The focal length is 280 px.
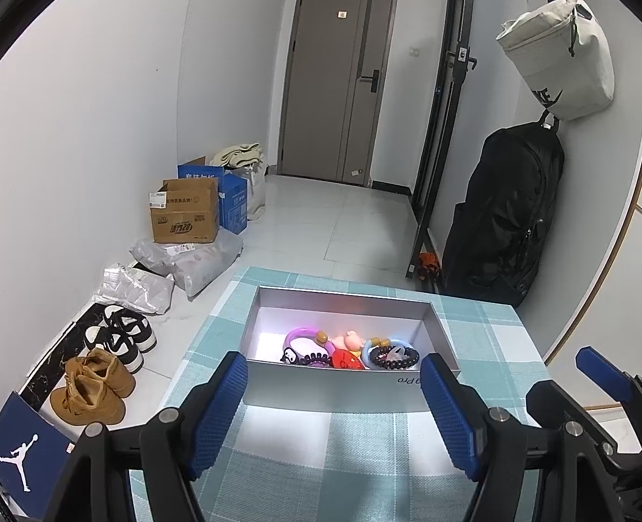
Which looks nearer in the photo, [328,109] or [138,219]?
[138,219]

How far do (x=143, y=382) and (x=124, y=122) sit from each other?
863 millimetres

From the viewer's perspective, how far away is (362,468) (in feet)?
0.58

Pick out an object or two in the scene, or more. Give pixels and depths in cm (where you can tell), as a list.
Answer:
- teal checked tablecloth (342, 479): 16.9 cm
- purple ring bracelet (303, 338)
- white bag (558, 55)
- silver box (332, 392): 20.7 cm
- dark bead bracelet (395, 355)
- red charm (346, 362)

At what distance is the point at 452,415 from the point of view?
7.2 centimetres

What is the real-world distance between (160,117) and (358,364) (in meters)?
1.20

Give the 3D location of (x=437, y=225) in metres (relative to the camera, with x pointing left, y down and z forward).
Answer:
(-0.599, -0.191, 1.379)

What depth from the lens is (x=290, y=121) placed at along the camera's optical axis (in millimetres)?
2321

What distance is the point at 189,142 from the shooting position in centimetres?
121.4

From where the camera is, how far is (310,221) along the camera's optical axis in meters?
1.66

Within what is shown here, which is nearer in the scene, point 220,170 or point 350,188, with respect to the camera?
point 220,170

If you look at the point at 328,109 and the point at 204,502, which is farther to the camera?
the point at 328,109

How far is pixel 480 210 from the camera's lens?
529 millimetres

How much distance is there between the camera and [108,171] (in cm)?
73.6

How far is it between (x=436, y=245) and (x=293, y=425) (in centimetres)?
130.4

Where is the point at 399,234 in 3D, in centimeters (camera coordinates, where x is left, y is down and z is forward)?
(-46.9, -16.7, 166.6)

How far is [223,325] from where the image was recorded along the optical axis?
11.84 inches

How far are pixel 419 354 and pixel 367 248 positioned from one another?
3.887 feet
